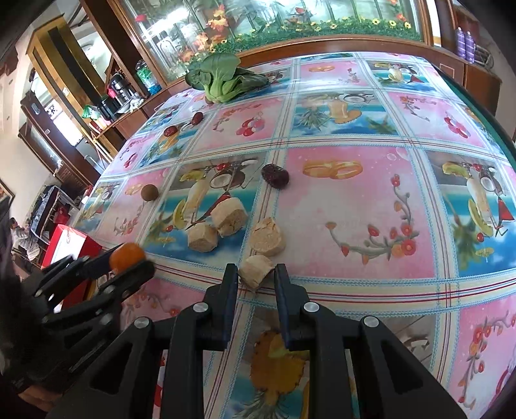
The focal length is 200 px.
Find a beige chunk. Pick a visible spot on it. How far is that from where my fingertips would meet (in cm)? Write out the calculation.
Where the fingertips would meet: pixel (257, 272), depth: about 12.9 cm
Beige chunk: pixel (228, 216), depth: about 14.4 cm
Forward = object depth - fingertip depth = 14.4 - 12.9 = 1.5 cm
Right of the fingertips: about -2.1 cm
Down from the fingertips: about -3.8 cm
Distance = sqrt(forward^2 + right^2 + down^2) = sqrt(1.5^2 + (-2.1)^2 + (-3.8)^2) = 4.6 cm
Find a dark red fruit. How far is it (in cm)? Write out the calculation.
Location: (274, 175)
Edges: (270, 185), (279, 166)
Apparent size = sqrt((279 - 270)^2 + (185 - 166)^2) = 21 px
Actual size: about 1.7 cm
Distance = focal length * actual size / apparent size = 200 * 1.7 / 21 = 16.2 cm
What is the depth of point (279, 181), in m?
0.159
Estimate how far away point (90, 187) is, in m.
2.431
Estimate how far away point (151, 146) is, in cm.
34.7
